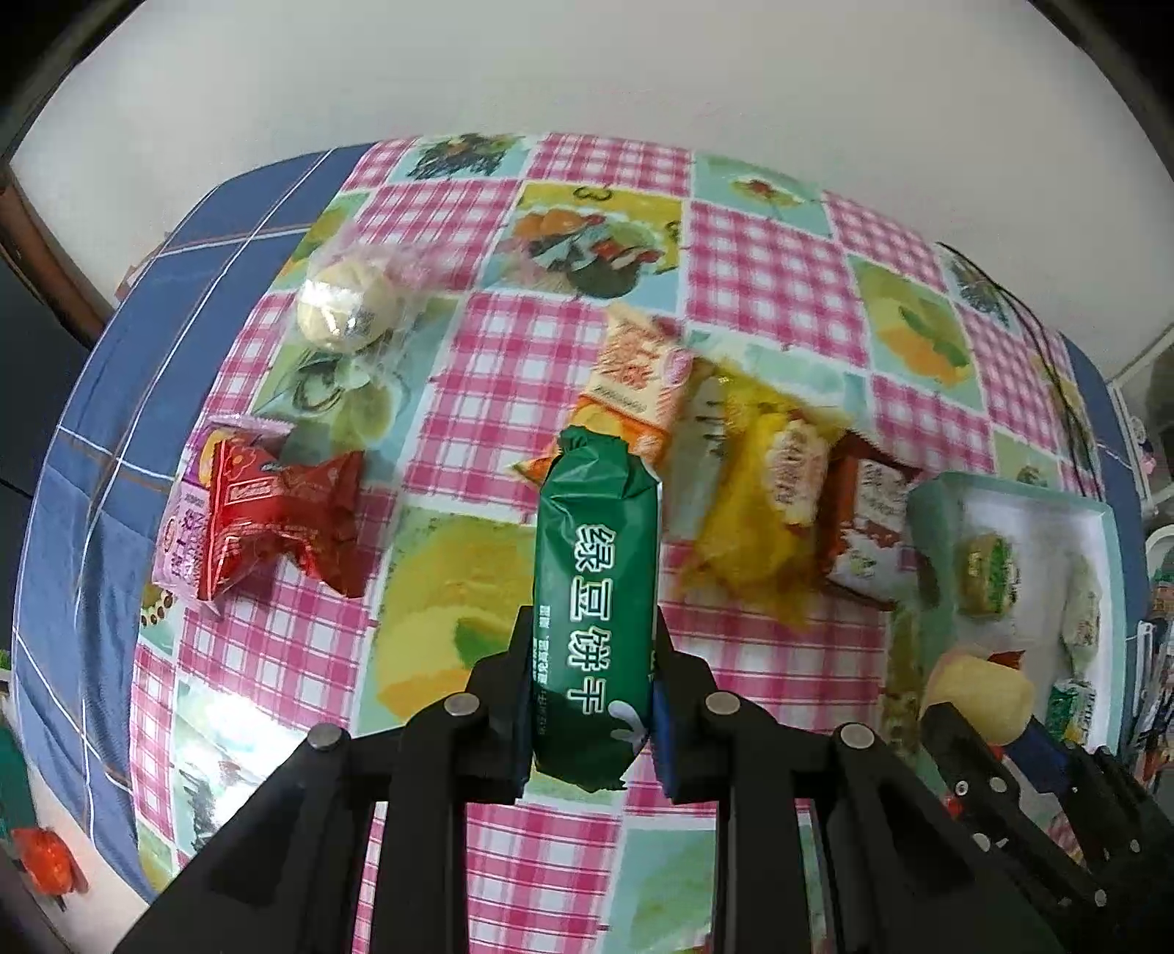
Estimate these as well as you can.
**Question:** To crop this photo so the green biscuit pack at (601, 494) stays in but the red pack at (271, 508) is cut off, which side should I trim from, right or left?
**Answer:** Left

**Question:** Reading the image from right to left, which do you come to first, the orange pack at (633, 392) or the red pack at (271, 508)?
**Answer:** The orange pack

**Question:** Raising the minimum range of a depth filter until one of the red pack at (271, 508) or the green biscuit pack at (601, 494) is dropped, which goes first?
**Answer:** The green biscuit pack

